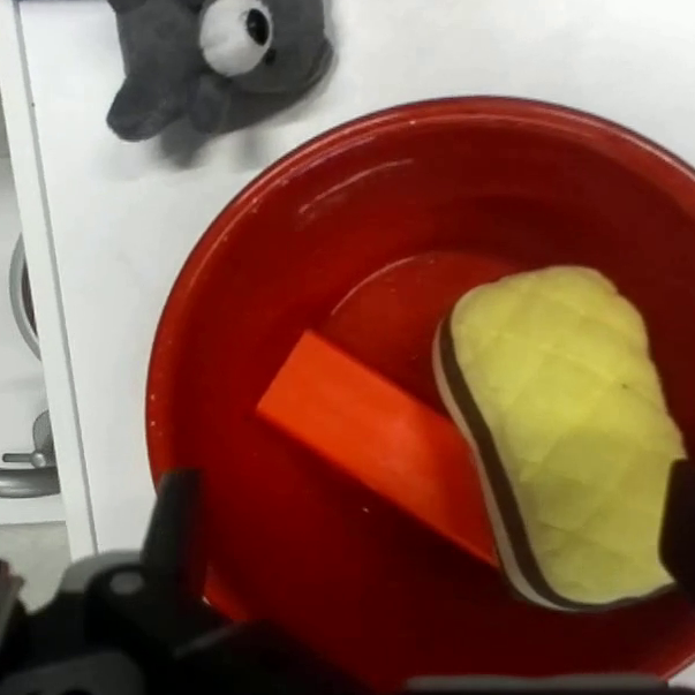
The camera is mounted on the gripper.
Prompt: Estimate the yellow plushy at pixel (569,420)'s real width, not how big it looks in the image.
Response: about 4.7 cm

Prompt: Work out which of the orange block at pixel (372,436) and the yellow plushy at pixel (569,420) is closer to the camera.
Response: the yellow plushy

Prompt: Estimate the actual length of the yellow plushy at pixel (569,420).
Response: about 8.5 cm

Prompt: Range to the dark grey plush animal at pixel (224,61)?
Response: about 21.6 cm

